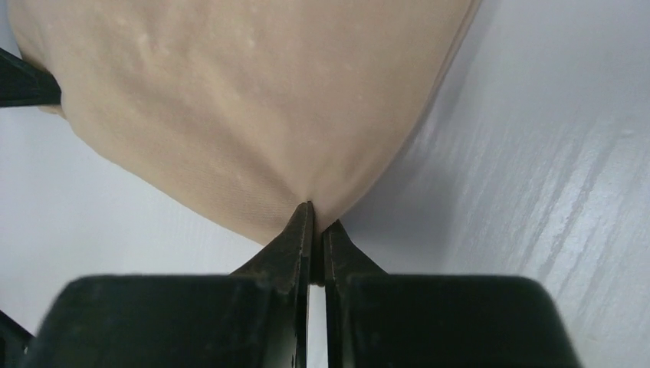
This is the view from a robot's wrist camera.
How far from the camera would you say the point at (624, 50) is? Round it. 0.10 metres
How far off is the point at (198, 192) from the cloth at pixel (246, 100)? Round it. 0.06 metres
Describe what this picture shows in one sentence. A dark gripper is pinching the corner of a beige cloth above a pale, smooth surface, with another dark object touching the cloth at the left.
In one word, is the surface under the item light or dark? Light
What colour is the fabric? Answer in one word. Beige
